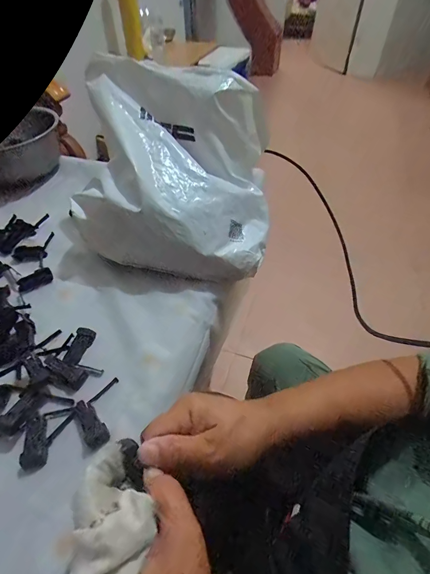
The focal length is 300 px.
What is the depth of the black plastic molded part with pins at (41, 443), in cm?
30.1
